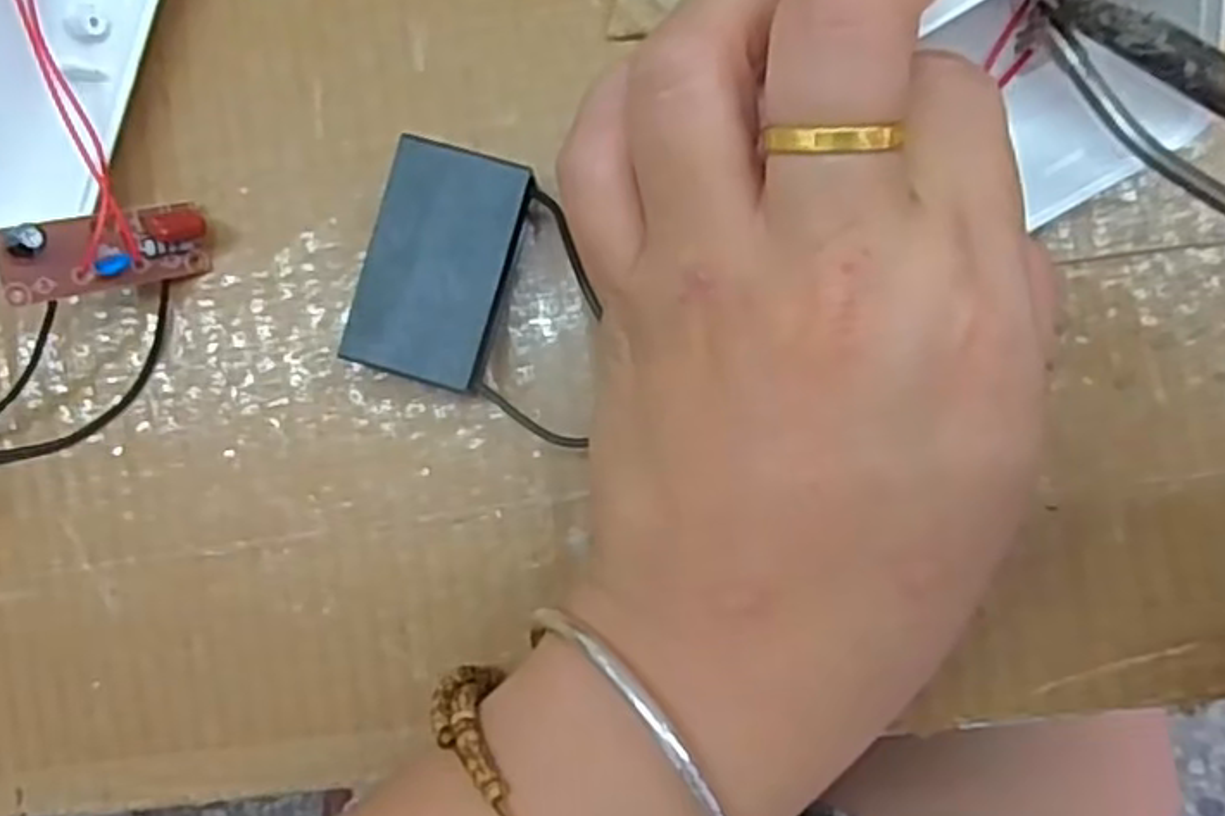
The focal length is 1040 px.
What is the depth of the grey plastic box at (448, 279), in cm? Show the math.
Opposite edges: (470, 151), (406, 380)
True size ≈ 5.0 cm
Size in the image = sqrt((470 - 406)^2 + (380 - 151)^2) = 238 px
Distance = focal length * true size / size in the image = 1040 * 5.0 / 238 = 21.8 cm
